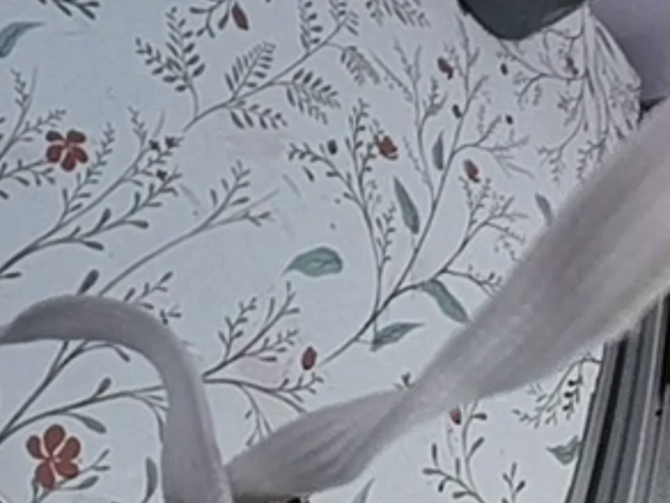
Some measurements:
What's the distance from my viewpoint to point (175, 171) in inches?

9.4 inches

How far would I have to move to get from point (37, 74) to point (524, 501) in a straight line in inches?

9.4 inches

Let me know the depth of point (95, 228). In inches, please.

8.4 inches

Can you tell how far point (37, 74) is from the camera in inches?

8.5 inches

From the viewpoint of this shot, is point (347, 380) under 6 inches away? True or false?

False

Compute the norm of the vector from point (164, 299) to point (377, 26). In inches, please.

7.3 inches

